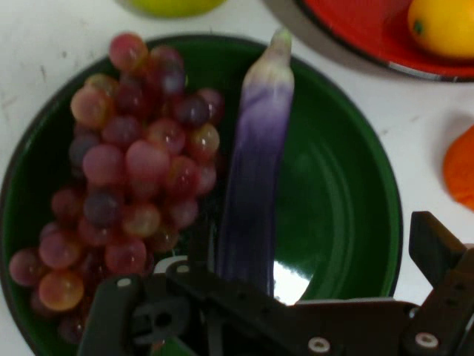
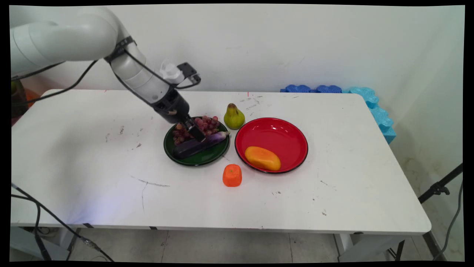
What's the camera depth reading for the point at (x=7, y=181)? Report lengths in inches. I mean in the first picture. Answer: 10.0 inches
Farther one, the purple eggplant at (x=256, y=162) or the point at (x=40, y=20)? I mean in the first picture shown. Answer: The point at (x=40, y=20)
